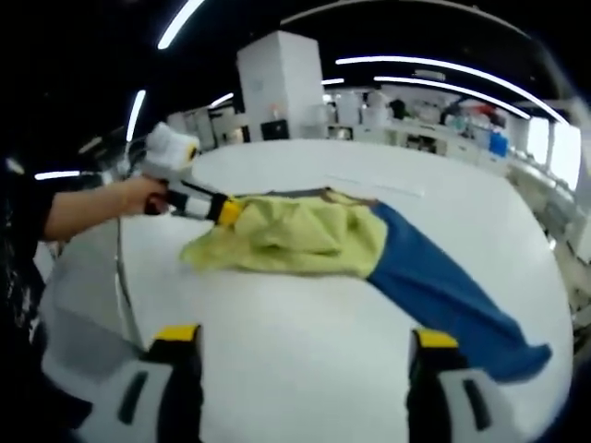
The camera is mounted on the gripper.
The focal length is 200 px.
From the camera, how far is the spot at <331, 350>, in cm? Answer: 16.9 centimeters.
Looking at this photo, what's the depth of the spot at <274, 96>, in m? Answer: 2.351 meters.
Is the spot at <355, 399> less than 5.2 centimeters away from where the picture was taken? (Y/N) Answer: N.
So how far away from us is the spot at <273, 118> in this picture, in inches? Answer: 100.8 inches.
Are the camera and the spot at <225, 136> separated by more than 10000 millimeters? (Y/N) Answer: N.
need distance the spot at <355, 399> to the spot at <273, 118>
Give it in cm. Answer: 319.2 centimeters.
